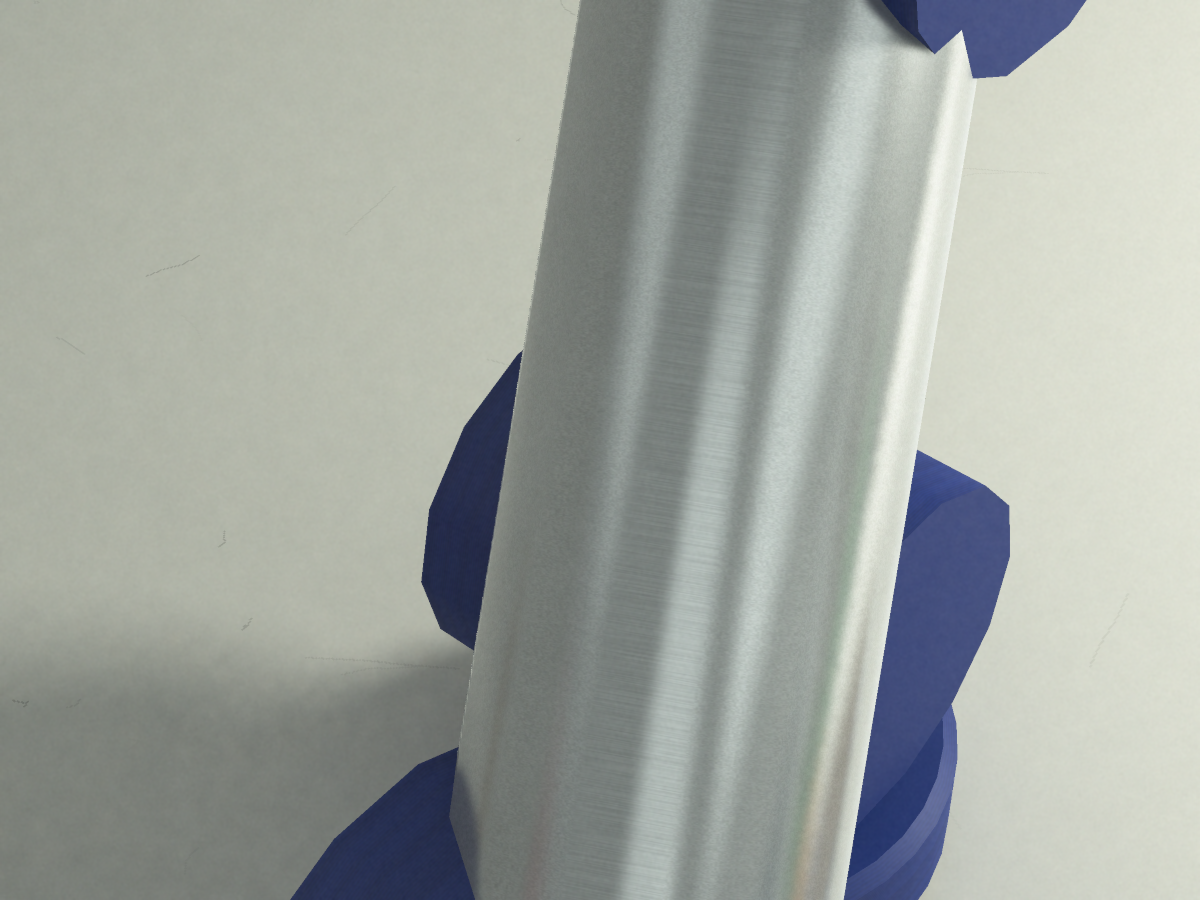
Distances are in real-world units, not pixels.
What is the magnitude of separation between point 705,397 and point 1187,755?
292 millimetres

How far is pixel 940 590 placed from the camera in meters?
0.508

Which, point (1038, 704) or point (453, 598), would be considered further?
point (1038, 704)

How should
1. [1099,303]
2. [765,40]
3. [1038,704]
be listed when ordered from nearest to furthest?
[765,40] → [1038,704] → [1099,303]

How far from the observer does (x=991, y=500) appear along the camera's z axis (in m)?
0.507

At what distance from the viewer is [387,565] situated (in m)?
0.662

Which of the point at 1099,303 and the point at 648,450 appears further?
the point at 1099,303

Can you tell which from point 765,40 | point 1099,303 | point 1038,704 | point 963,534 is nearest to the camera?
point 765,40

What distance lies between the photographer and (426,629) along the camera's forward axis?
0.644 m

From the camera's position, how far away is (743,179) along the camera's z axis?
369 millimetres

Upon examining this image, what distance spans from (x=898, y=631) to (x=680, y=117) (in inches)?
6.61

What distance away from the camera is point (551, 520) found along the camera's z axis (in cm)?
38.0

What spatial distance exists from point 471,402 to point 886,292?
347mm

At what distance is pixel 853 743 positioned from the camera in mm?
390

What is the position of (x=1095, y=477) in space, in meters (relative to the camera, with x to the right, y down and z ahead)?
(0.154, 0.009, 0.684)

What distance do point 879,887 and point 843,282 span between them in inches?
8.58

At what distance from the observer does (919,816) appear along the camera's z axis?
55.0 centimetres

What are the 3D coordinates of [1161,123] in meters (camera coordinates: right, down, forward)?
(0.208, -0.121, 0.816)

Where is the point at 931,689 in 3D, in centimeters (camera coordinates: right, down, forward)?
(8.1, 5.8, 53.5)

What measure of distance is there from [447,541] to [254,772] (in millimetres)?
125

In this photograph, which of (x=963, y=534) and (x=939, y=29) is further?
(x=963, y=534)

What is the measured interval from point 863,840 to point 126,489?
27.1 centimetres

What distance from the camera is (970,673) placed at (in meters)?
0.628
